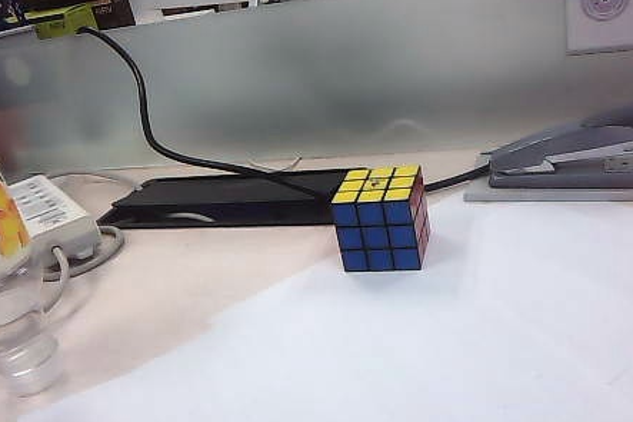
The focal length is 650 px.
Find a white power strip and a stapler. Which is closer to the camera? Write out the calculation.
White power strip: at (57, 222), depth ≈ 56.5 cm
Stapler: at (595, 152), depth ≈ 50.2 cm
Comparison: 50.2 < 56.5
Closer to the camera: stapler
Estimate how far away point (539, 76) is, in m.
0.579
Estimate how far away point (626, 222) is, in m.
0.462
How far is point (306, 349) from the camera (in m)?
0.409
